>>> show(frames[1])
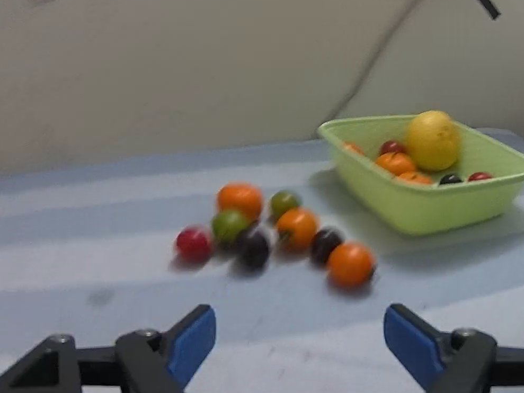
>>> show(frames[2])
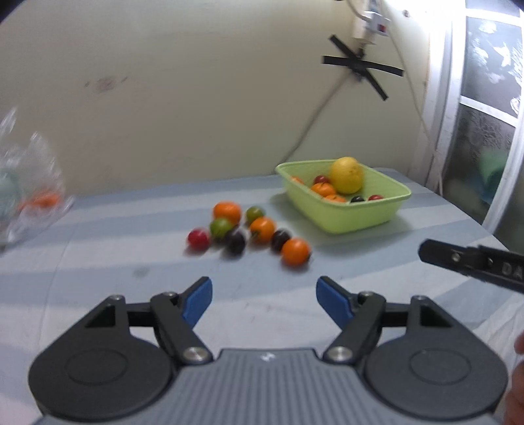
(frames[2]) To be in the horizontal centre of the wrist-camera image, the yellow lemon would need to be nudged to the left.
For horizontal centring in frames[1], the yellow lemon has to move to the left.
